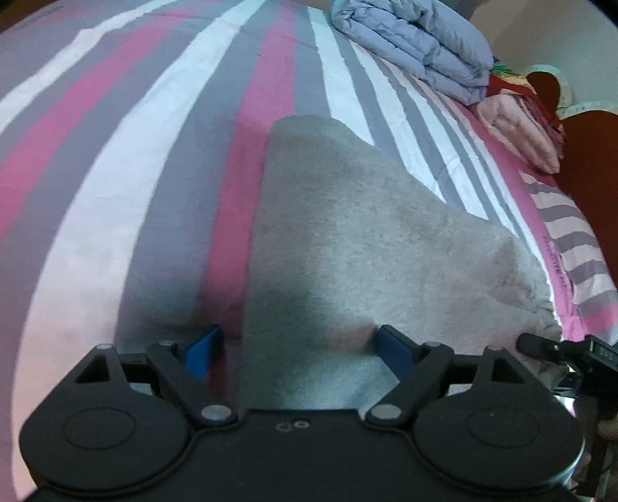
The real-world distance between the folded blue duvet @ <417, 50> and the striped bed sheet @ <155, 162> is approximately 0.885m.
The real-world distance between the point at <124, 273> and the pink blanket @ <518, 131> is approximately 1.205m.
The real-world distance between the point at <121, 423> and the point at <76, 275> is approximately 0.110m.
